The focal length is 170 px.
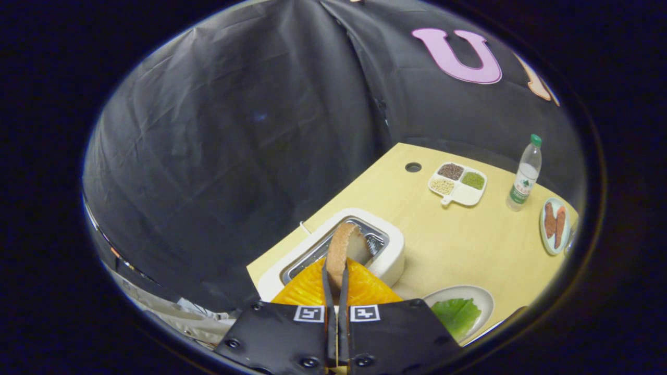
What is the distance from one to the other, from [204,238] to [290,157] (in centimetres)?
52.4

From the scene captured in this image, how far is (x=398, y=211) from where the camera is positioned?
0.407 m

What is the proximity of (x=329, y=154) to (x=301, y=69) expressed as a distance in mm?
465

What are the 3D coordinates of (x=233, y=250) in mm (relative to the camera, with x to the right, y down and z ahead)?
(-451, 276, 599)

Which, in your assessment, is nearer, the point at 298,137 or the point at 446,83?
the point at 446,83

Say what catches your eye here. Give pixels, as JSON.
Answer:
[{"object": "bread slice", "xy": [344, 250]}, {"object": "plate", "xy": [482, 297]}]

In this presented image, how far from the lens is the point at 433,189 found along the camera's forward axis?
39.9 cm

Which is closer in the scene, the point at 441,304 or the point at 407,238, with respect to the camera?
the point at 441,304

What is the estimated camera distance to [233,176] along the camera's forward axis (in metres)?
0.522

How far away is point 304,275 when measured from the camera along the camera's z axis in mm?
108

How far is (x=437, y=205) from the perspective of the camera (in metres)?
0.376

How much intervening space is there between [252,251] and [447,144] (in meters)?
0.990

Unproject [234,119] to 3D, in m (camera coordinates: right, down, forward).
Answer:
(-0.353, -0.294, 0.452)

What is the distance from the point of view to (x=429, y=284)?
0.798 feet

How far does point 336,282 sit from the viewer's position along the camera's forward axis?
0.106 m

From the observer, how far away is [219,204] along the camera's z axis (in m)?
0.517

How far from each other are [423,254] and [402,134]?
24.81 inches

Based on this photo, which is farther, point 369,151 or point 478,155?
point 369,151
